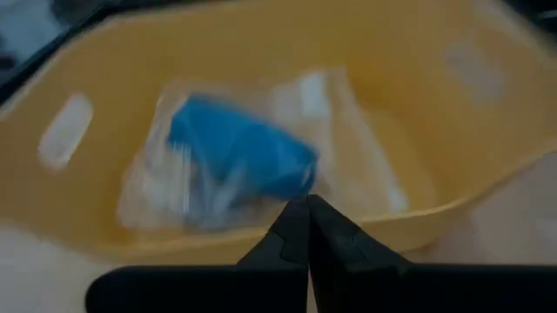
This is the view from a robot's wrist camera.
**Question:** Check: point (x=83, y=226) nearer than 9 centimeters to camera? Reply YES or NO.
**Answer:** NO

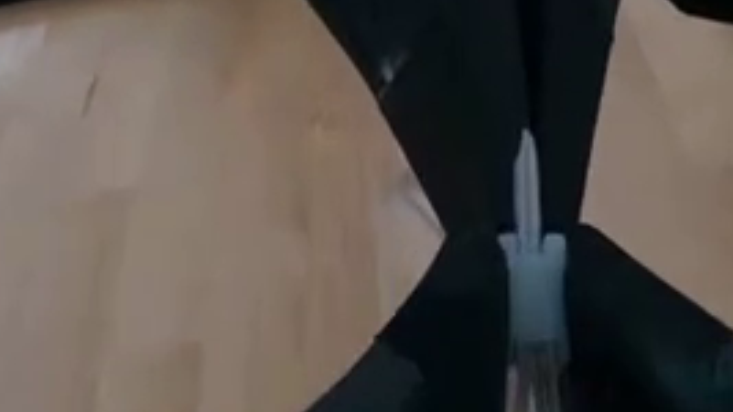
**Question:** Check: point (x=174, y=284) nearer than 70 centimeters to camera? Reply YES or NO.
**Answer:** YES

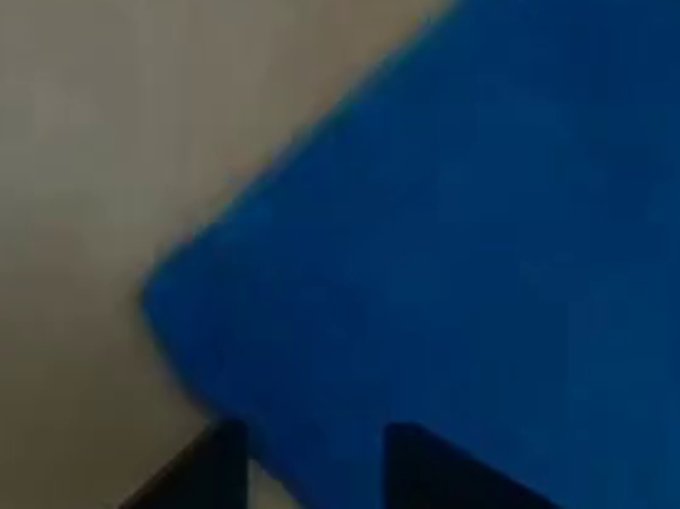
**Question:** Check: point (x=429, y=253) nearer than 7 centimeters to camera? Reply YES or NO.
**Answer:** NO

